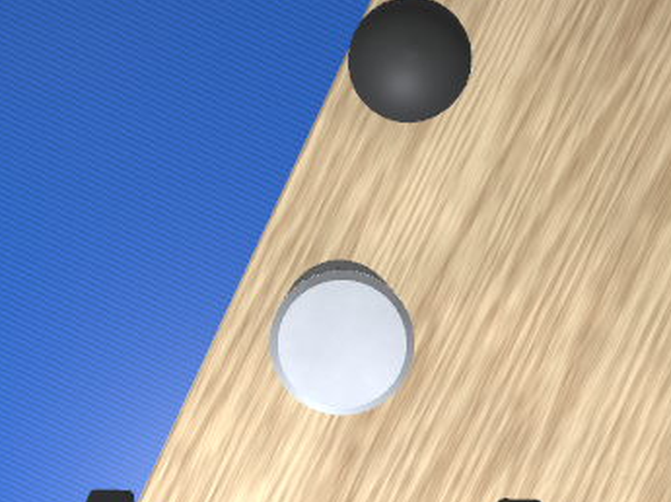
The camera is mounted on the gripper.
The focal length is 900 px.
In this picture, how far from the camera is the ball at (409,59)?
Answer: about 45.3 centimetres
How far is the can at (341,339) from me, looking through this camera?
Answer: about 40.2 centimetres
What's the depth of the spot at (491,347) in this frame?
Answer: about 52.5 centimetres
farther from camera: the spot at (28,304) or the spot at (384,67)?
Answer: the spot at (28,304)
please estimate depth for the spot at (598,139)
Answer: about 52.1 centimetres
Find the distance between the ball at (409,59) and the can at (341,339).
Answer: about 15.0 centimetres
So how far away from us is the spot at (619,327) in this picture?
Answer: about 52.5 centimetres
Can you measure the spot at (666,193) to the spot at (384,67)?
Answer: about 18.9 centimetres
